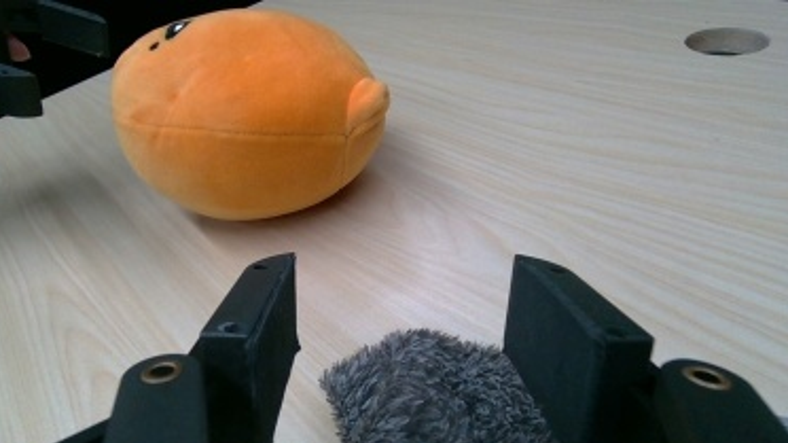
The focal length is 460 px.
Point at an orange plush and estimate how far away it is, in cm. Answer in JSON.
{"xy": [251, 100], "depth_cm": 21.1}
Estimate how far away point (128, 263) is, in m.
0.27
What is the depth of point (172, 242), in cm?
28.1
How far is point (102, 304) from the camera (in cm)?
25.3
